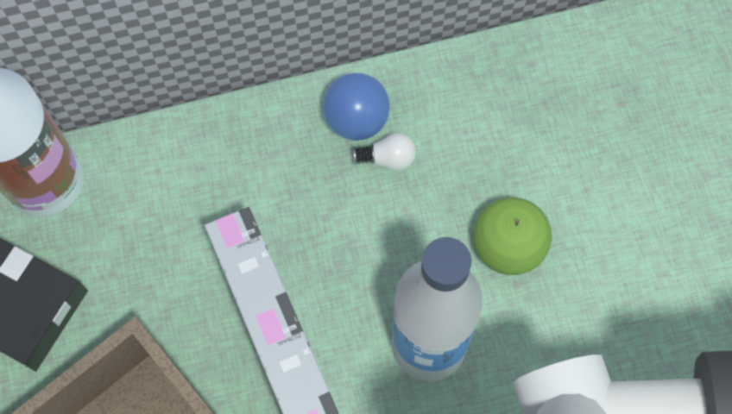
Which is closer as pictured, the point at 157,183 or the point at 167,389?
the point at 167,389

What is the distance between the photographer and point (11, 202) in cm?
90.7

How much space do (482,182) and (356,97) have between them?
0.131m

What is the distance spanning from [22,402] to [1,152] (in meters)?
0.208

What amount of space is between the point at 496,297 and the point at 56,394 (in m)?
0.350

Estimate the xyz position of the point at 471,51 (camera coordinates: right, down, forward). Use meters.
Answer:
(0.093, -0.137, 0.974)

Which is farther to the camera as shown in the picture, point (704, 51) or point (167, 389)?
point (704, 51)

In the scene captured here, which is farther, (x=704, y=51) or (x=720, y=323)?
(x=704, y=51)

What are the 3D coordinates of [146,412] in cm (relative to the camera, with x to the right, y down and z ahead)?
(-17.2, 16.1, 86.7)

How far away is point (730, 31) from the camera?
97.9cm

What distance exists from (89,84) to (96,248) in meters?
0.432

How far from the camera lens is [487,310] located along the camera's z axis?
2.938ft

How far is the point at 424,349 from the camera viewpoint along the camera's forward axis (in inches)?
30.45

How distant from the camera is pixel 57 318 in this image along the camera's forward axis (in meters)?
0.869

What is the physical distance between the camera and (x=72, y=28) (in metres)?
1.178

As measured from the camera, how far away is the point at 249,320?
0.800 m

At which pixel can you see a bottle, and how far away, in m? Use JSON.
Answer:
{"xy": [436, 311], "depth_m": 0.718}

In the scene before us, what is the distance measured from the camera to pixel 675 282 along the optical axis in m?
0.902
